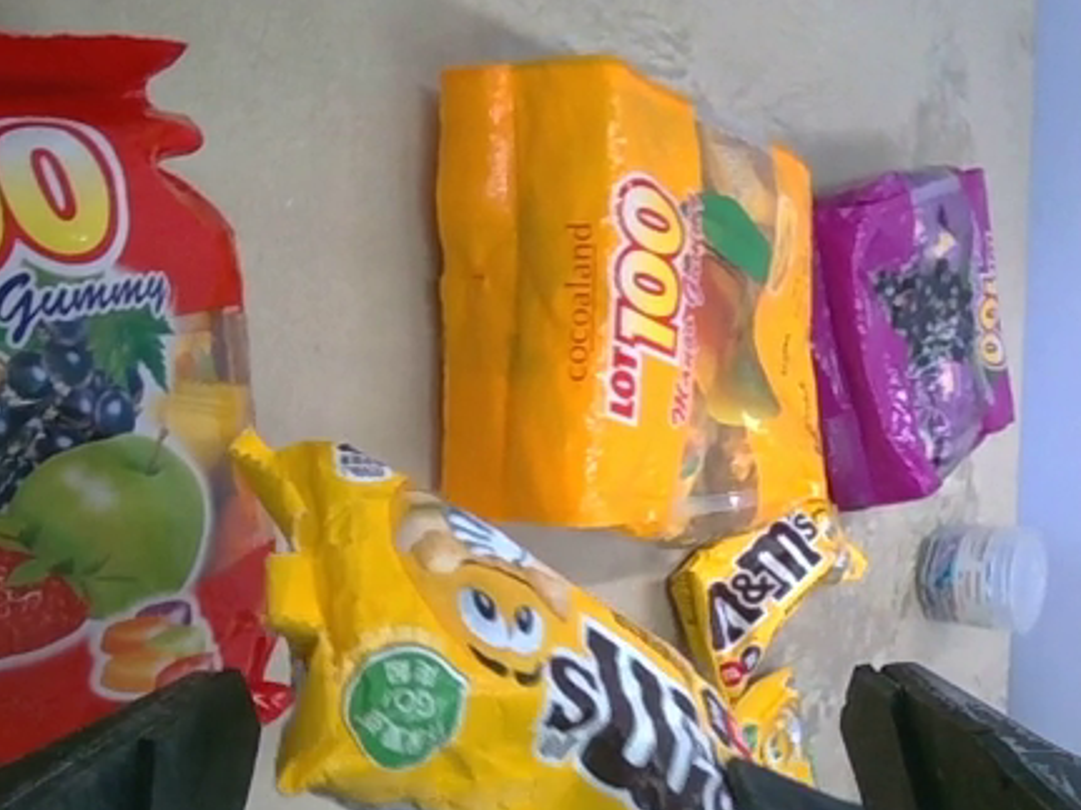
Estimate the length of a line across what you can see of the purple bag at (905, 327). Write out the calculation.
Actual span ~ 13.7 cm
Opposite edges: (887, 176), (926, 495)
Span in the image = sqrt((926 - 887)**2 + (495 - 176)**2) = 321 px
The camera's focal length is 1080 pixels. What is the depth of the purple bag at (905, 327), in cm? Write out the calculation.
Distance = focal length * actual span / span in the image = 1080 * 13.7 / 321 = 46.1 cm
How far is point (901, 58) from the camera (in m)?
0.566
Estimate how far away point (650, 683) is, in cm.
16.9
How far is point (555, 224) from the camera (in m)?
0.295
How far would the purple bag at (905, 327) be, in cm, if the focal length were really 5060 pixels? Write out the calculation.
Distance = focal length * actual span / span in the image = 5060 * 13.7 / 321 = 216.0 cm
